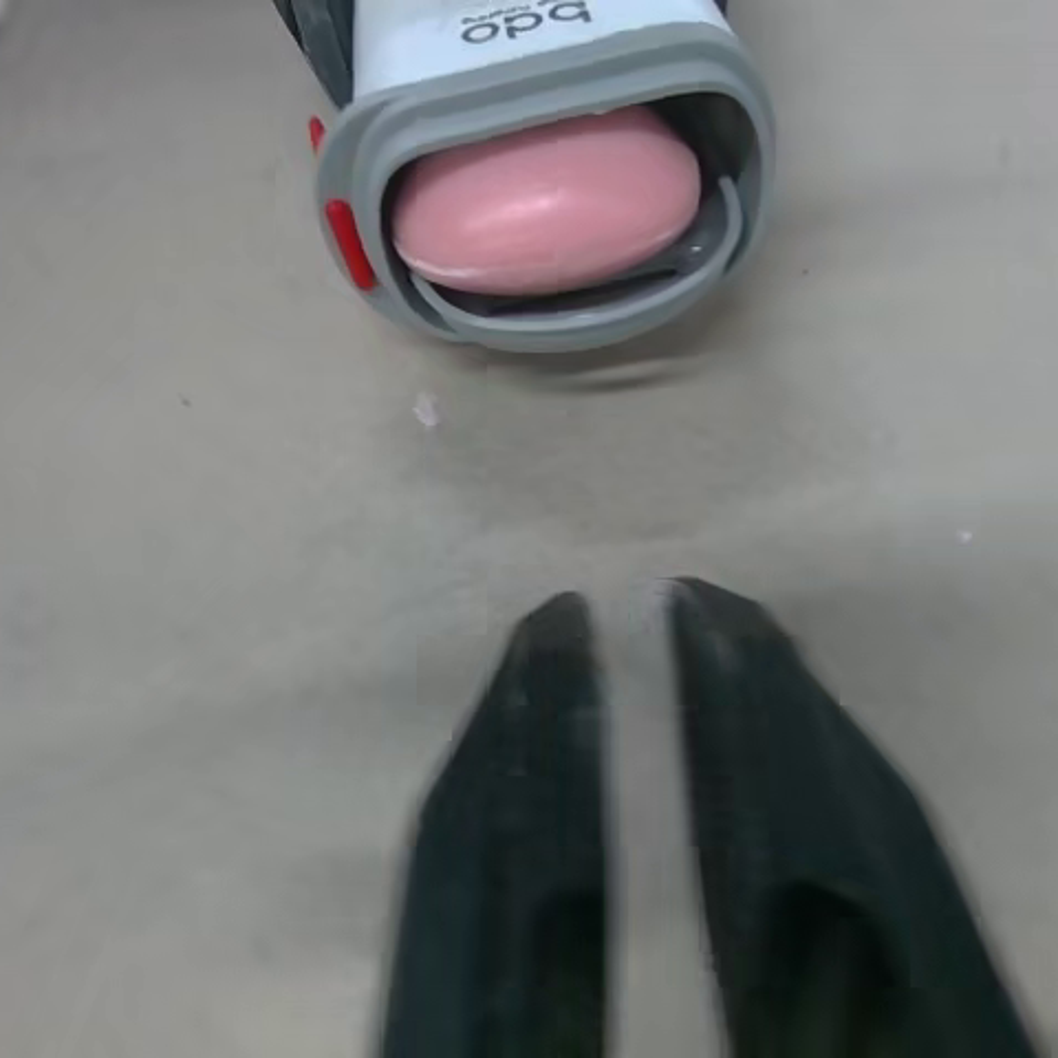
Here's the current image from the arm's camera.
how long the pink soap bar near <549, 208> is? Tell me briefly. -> That's around 4.6 cm.
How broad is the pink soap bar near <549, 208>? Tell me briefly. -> I'd put it at 2.3 cm.
